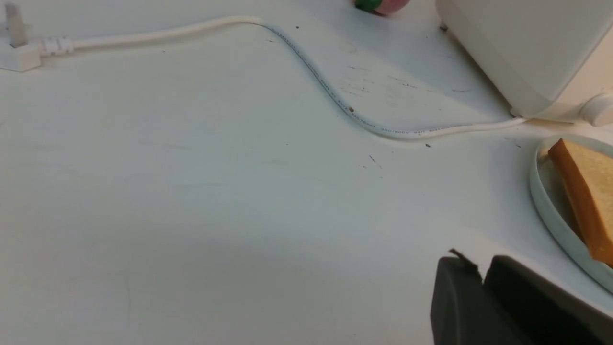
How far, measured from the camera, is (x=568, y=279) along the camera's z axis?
0.29m

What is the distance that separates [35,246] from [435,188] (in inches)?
9.54

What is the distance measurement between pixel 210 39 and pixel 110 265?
8.37 inches

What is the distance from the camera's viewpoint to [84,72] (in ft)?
0.89

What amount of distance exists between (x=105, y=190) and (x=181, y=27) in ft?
0.56

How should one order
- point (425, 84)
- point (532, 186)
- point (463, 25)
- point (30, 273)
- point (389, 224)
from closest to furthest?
point (30, 273)
point (389, 224)
point (532, 186)
point (425, 84)
point (463, 25)

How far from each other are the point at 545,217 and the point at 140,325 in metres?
0.29

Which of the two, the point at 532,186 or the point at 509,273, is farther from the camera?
the point at 532,186

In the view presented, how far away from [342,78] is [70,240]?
0.25 m

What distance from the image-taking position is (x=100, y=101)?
0.26 meters

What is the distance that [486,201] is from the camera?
32.0 centimetres

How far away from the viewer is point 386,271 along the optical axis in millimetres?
241

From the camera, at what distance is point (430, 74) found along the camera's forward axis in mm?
436

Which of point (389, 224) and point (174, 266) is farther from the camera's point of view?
point (389, 224)

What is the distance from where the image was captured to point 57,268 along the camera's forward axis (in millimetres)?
183

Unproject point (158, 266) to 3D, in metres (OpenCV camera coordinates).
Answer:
(-0.069, 0.040, 0.198)

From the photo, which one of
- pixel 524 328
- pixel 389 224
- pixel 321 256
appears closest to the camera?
pixel 524 328

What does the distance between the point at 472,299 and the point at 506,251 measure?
21.9cm

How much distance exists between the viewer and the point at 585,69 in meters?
0.36

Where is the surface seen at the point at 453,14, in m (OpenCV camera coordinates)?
(0.165, -0.187, 0.497)

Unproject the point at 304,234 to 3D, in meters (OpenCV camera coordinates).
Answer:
(-0.003, 0.031, 0.240)

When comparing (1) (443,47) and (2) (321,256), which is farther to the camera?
(1) (443,47)

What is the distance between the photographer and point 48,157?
0.22m
